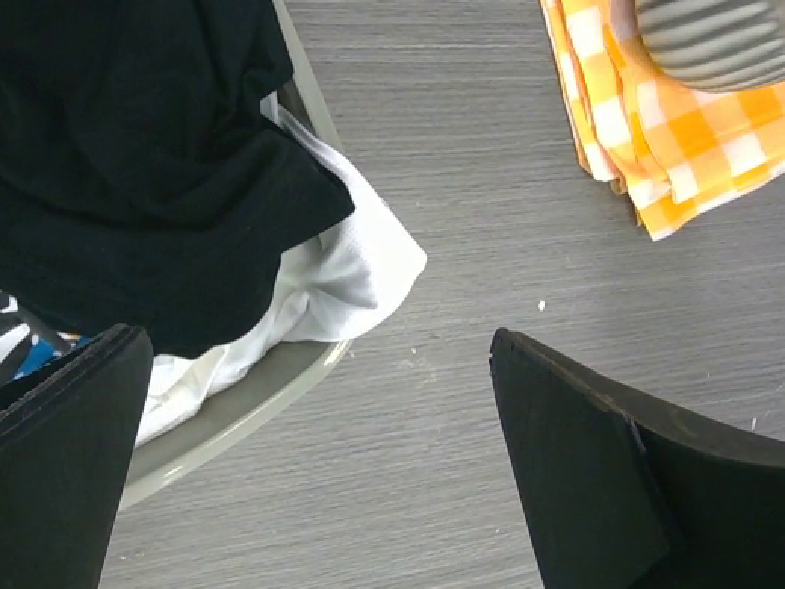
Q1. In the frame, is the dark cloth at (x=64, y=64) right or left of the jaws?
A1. left

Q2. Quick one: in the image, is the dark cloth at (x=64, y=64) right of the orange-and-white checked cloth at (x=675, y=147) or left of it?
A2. left

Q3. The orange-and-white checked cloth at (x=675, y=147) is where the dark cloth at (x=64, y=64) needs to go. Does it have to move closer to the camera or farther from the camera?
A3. farther

